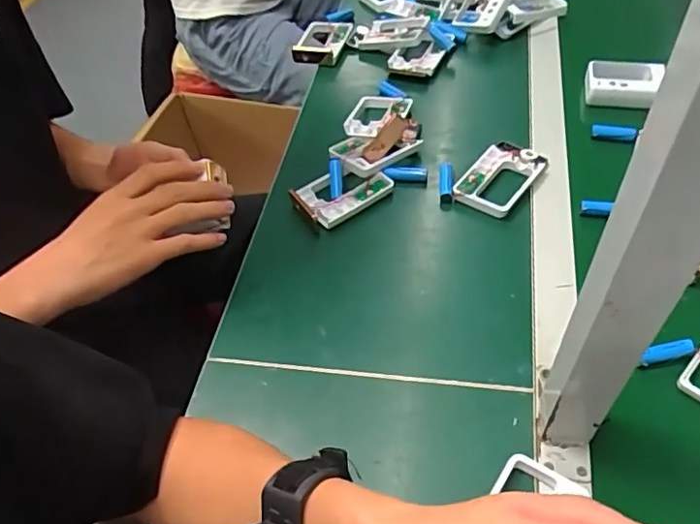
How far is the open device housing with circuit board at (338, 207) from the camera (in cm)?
62.2
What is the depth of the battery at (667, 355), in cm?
48.4
